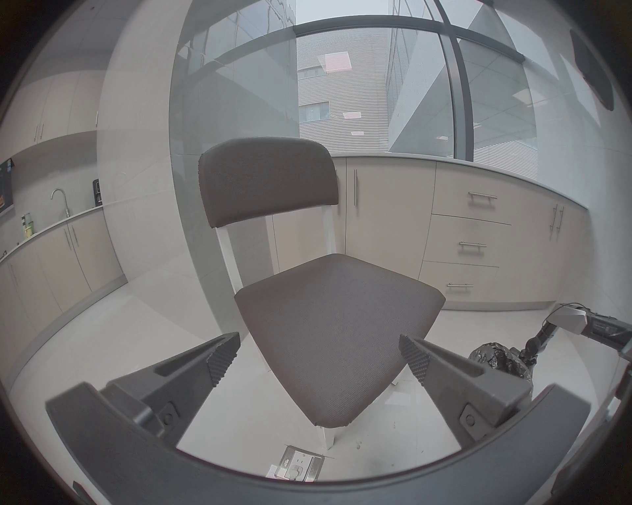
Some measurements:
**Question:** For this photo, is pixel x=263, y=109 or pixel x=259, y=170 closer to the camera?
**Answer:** Pixel x=259, y=170.

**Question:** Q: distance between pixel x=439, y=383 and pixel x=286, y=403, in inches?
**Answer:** Approximately 25.8 inches.

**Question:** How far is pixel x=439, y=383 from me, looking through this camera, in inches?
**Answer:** Approximately 2.1 inches.

